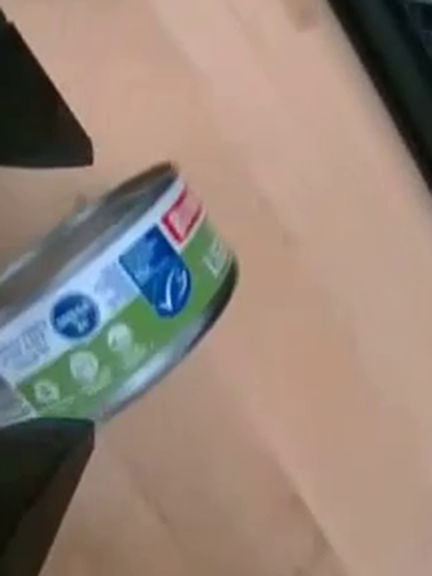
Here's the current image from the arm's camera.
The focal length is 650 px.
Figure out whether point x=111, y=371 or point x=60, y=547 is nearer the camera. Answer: Point x=111, y=371
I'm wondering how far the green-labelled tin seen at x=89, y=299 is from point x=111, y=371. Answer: 17mm
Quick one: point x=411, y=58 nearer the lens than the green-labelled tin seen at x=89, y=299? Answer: No
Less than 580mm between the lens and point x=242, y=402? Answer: Yes
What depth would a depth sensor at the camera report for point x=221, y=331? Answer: 240mm
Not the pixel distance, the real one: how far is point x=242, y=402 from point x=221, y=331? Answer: 27mm
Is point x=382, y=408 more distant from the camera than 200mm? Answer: Yes
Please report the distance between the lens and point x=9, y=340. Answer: 138mm
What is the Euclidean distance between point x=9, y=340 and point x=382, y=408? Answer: 173mm
